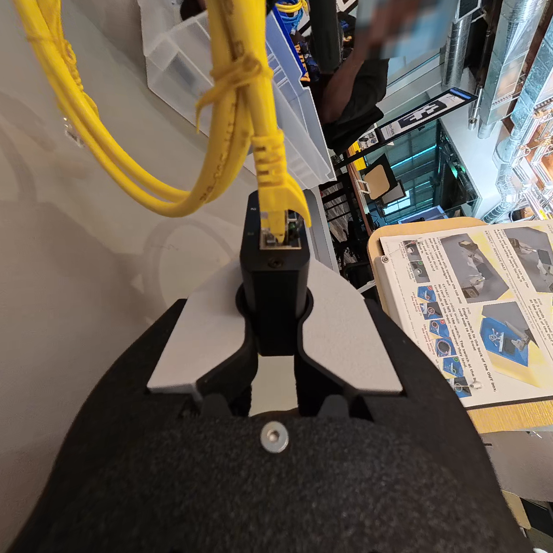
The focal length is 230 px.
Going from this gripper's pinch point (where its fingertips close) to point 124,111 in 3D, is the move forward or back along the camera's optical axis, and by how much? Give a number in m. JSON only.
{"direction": "forward", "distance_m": 0.048}

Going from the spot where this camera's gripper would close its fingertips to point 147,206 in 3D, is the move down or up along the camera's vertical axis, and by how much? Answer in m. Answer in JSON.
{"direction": "up", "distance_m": 0.021}

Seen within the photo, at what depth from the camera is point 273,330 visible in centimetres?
8.8

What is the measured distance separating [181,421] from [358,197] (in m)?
2.639

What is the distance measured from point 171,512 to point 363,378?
0.051 metres

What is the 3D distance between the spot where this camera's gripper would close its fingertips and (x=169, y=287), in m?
0.092

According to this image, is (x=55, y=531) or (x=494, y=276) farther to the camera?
(x=494, y=276)

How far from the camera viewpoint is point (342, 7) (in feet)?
3.530

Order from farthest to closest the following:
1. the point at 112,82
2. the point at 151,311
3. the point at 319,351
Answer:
the point at 112,82, the point at 151,311, the point at 319,351

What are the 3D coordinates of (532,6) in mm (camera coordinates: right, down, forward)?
(2789, -2936, 2526)

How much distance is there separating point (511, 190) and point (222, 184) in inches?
223.68

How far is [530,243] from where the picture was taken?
41.8 centimetres

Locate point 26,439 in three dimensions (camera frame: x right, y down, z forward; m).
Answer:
(-0.106, 0.069, 0.099)

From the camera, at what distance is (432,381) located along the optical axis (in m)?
0.064

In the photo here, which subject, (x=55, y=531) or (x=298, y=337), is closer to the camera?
(x=55, y=531)

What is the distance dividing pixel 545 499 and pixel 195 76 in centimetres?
731.7

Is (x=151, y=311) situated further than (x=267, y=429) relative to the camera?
Yes

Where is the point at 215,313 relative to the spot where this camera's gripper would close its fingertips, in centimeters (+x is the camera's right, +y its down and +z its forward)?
(-2.2, 2.4, -5.8)

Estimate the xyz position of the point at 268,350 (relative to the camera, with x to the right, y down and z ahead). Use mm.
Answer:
(-3, 31, 97)

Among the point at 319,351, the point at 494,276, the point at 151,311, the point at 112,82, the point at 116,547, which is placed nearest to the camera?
the point at 116,547

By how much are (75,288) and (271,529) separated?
147mm

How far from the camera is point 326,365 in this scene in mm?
68

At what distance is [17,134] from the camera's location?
12.6cm

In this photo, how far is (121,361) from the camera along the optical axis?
0.223 ft

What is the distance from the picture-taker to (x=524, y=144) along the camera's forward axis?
11.326 feet

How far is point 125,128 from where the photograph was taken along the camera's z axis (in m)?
0.188

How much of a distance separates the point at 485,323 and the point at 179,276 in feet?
1.499
